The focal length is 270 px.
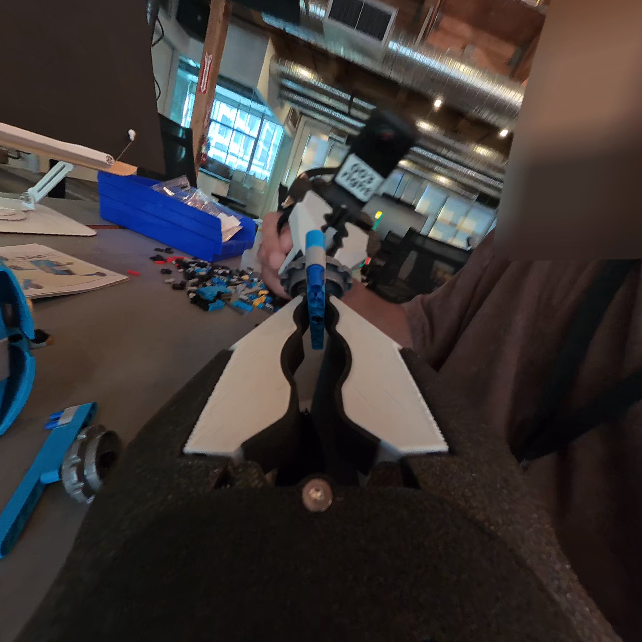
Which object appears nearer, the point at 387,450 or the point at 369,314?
the point at 387,450

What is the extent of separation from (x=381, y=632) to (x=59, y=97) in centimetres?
62.2

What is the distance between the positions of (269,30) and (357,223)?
240.65 inches

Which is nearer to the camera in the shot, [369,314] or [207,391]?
[207,391]

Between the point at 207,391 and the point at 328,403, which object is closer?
the point at 207,391

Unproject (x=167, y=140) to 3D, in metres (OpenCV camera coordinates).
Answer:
(-0.899, -1.053, 1.573)

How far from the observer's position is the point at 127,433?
192mm

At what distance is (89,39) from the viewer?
40.7cm

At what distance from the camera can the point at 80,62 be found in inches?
15.67

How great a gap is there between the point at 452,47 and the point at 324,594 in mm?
4871

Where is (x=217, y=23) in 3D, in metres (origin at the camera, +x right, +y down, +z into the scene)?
(-1.310, -3.769, 3.409)

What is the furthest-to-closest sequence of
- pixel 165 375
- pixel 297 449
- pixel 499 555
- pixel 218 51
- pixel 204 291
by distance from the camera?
pixel 218 51
pixel 204 291
pixel 165 375
pixel 297 449
pixel 499 555

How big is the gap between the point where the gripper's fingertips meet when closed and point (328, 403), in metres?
0.144

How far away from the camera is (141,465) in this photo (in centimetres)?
6.0

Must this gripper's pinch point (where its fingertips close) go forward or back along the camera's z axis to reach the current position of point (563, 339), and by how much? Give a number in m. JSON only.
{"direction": "forward", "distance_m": 0.106}

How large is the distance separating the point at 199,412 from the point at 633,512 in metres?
0.290

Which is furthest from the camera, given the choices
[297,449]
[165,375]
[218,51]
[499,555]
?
[218,51]

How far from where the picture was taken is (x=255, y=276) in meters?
0.608

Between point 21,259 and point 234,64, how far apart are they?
240.49 inches

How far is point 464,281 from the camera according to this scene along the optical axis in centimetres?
39.5

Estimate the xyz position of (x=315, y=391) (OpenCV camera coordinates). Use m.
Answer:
(-0.006, 0.082, 0.314)

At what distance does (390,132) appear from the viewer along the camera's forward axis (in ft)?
0.737

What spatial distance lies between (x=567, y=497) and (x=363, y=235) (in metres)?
0.272

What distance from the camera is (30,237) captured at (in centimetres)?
39.5

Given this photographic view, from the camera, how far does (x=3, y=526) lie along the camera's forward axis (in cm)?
12.2

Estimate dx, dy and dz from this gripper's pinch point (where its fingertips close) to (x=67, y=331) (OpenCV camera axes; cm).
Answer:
(-24.2, 2.5, 10.5)

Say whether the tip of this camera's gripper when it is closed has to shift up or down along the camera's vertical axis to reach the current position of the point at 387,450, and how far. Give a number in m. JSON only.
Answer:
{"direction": "down", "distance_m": 0.045}
